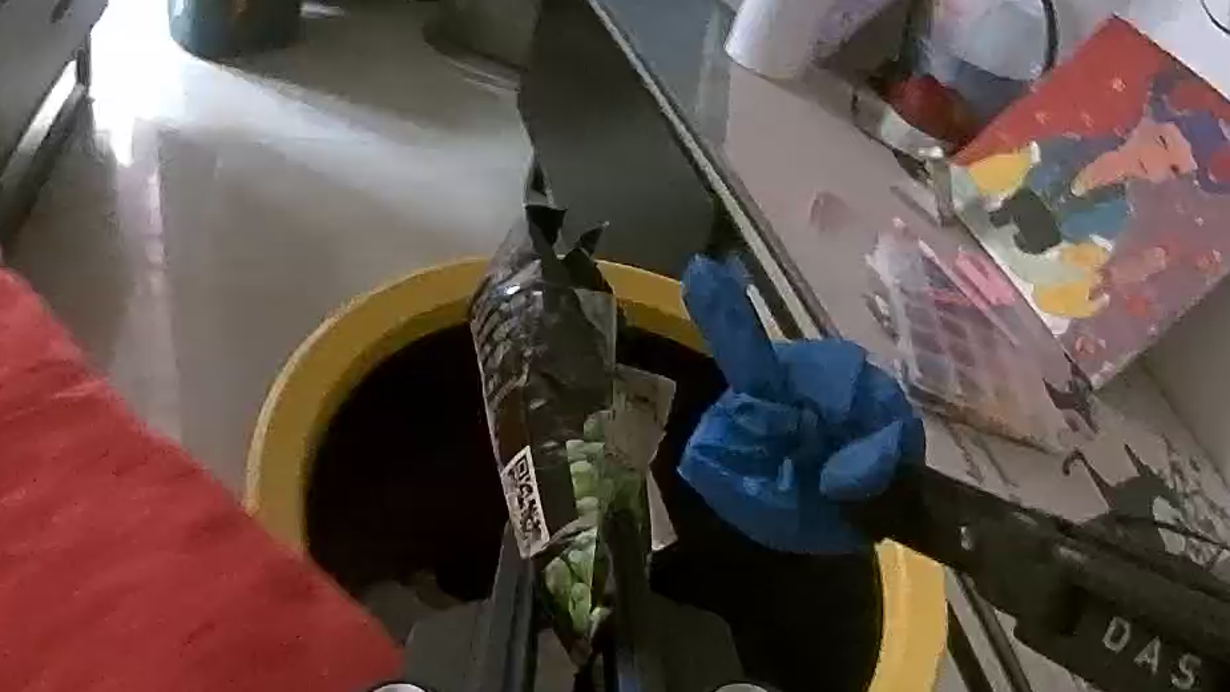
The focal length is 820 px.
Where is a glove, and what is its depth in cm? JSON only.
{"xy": [810, 429], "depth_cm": 18.9}
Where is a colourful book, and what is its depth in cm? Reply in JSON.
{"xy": [1120, 189], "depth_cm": 62.7}
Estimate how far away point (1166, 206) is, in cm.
58.6
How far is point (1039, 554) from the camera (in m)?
0.132
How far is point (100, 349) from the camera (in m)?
0.917
